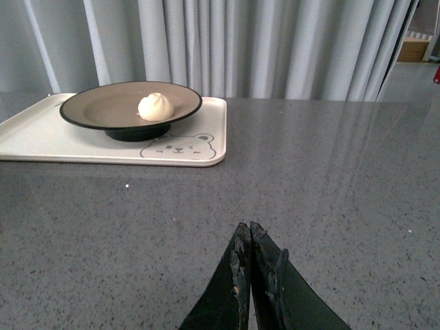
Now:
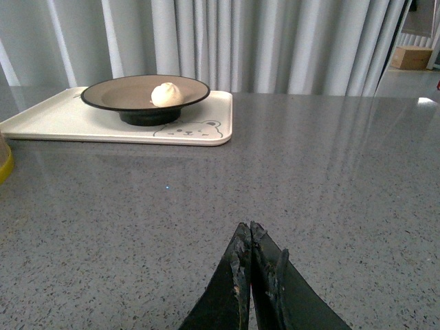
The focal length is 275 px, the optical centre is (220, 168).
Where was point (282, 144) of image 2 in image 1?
[281, 162]
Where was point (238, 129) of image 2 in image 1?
[232, 144]
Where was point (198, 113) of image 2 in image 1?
[189, 124]
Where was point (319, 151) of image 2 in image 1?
[321, 171]
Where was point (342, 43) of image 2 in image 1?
[343, 45]
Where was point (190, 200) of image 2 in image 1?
[178, 240]
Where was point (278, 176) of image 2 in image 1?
[277, 205]
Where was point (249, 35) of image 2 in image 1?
[244, 36]
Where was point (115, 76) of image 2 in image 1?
[100, 81]
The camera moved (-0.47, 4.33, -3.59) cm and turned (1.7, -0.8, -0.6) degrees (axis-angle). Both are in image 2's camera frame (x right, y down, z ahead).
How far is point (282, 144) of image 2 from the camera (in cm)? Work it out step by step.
Same point in image 1: (281, 162)
Lens distortion: small
Corrected for the turn = (281, 162) rotated by (-1.7, 0.8, 0.6) degrees = (285, 171)
Shift in y = 171 - 144 = 27 px
Pixels from centre = 171 - 168 = 3 px
Depth = (focal length * move down - pixels from centre * move ahead) / shift = (275 * 4.33 - 3 * (-3.59)) / 27 = (1190.75 - (-10.77)) / 27 = 1201.52 / 27 = 44.5 cm
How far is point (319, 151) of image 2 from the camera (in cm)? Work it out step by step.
Same point in image 1: (321, 171)
Lens distortion: small
Corrected for the turn = (321, 171) rotated by (-1.7, 0.8, 0.6) degrees = (325, 180)
Shift in y = 180 - 151 = 29 px
Pixels from centre = 180 - 168 = 12 px
Depth = (focal length * move down - pixels from centre * move ahead) / shift = (275 * 4.33 - 12 * (-3.59)) / 29 = (1190.75 - (-43.08)) / 29 = 1233.83 / 29 = 42.5 cm
